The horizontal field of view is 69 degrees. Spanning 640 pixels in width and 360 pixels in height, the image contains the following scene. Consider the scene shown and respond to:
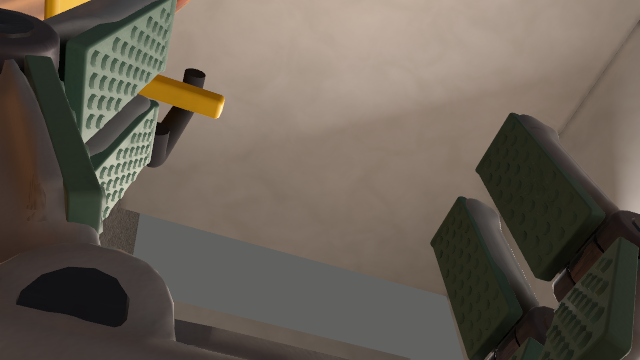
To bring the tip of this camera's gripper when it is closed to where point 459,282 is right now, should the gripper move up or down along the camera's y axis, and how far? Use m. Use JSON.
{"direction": "down", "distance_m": 0.037}

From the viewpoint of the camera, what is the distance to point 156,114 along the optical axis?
130 millimetres

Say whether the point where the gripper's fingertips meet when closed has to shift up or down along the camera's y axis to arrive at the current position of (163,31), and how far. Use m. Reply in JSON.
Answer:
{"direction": "up", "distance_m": 0.027}

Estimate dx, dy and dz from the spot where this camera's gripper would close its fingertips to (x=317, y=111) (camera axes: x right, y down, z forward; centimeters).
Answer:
(-2.1, -56.0, 375.1)

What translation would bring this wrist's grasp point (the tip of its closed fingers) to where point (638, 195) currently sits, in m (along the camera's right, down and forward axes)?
(2.034, 0.107, 2.856)

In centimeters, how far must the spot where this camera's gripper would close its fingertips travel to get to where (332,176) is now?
409.2

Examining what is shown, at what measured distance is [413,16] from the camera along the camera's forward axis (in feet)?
11.325

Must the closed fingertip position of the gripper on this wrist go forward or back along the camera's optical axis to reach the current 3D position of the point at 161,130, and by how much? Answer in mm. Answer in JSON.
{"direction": "forward", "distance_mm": 222}

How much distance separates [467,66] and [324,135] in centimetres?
127.1

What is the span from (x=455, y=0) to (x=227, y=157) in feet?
7.351

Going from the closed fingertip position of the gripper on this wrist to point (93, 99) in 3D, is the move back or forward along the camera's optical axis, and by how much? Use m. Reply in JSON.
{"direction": "back", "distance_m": 0.045}

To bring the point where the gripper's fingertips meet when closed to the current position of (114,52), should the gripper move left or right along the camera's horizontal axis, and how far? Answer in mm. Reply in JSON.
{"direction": "left", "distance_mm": 39}

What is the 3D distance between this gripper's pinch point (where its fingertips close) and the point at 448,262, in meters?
0.052

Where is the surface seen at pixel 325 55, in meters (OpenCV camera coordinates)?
(0.043, -0.966, 3.624)

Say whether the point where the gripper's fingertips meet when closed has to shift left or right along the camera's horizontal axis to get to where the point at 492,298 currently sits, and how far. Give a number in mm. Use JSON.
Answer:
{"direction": "right", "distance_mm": 41}

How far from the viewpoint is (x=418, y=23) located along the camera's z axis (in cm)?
347.8

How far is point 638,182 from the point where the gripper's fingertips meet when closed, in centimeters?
354.2

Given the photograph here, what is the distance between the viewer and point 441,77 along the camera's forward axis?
369.8 centimetres

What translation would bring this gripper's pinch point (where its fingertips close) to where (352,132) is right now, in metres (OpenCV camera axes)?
(0.276, -0.396, 3.848)

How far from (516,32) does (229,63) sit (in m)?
2.198
